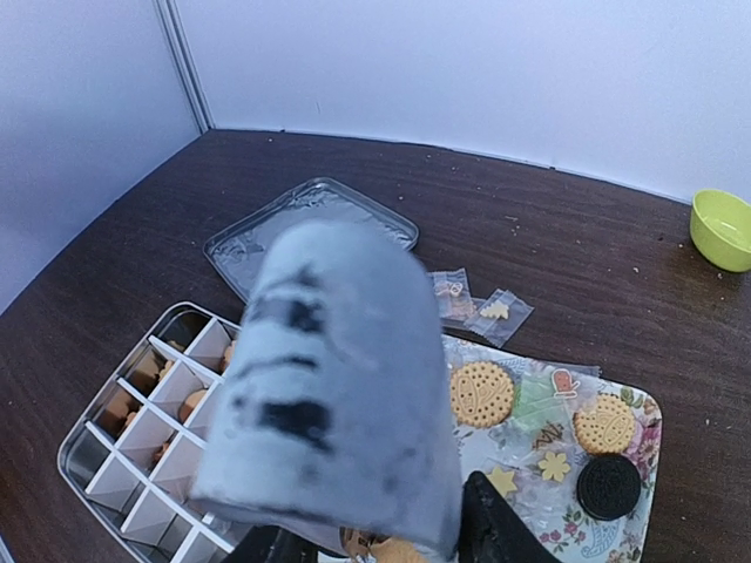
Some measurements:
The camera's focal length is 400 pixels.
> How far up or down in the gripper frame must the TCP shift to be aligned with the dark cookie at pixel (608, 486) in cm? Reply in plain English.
Estimate: 12.1 centimeters down.
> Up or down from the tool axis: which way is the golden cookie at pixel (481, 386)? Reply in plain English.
Shift down.
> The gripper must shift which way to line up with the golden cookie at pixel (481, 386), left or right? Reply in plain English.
For the golden cookie at pixel (481, 386), it's right.
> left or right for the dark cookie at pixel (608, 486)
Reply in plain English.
Looks like right.
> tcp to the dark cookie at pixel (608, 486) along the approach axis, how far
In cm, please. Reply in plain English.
7.4 centimeters or so.
